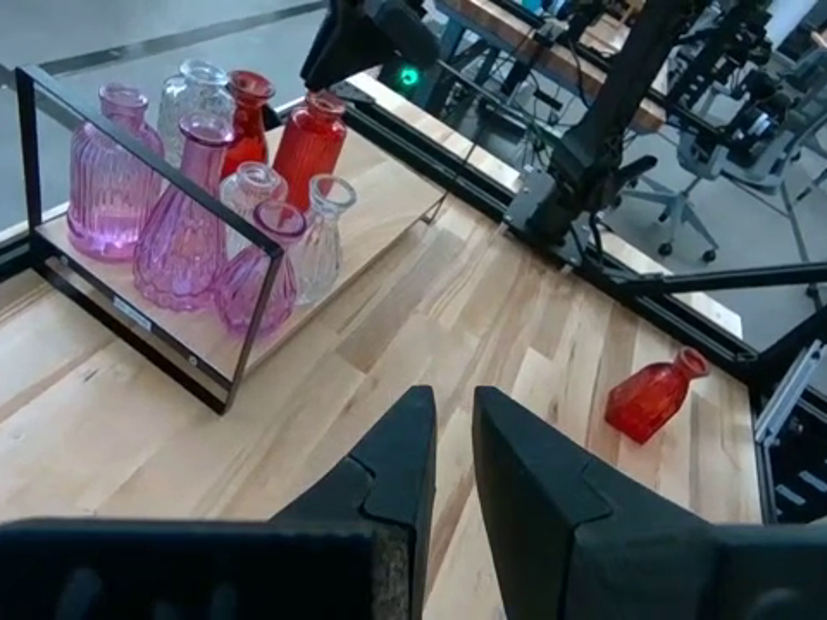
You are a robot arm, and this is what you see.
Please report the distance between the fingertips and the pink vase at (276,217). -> approx. 0.296 meters
